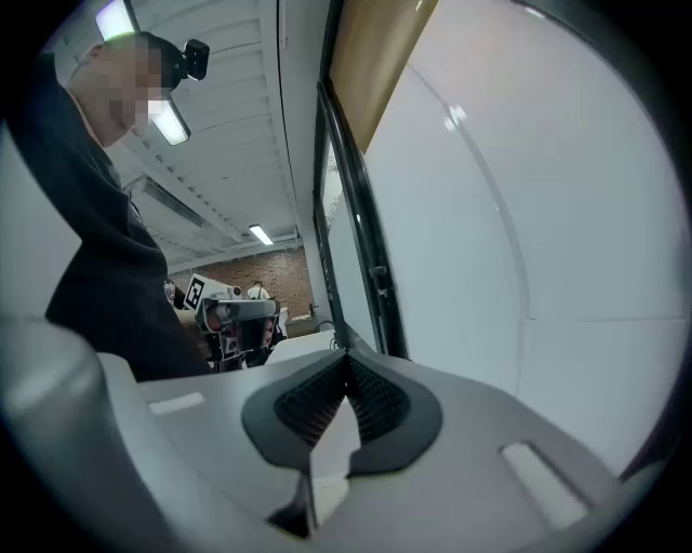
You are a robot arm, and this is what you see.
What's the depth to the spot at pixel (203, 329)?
Roughly 22.6 centimetres.
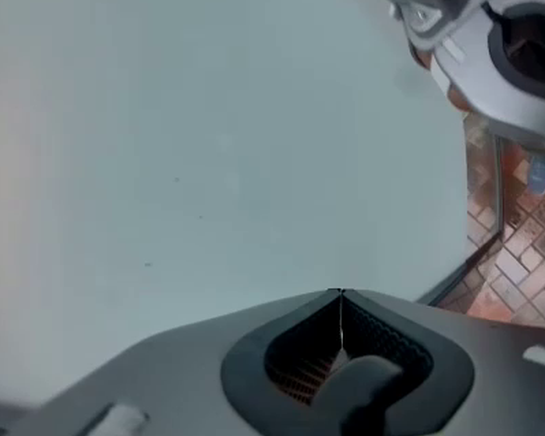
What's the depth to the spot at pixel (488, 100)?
Roughly 4.8 centimetres.
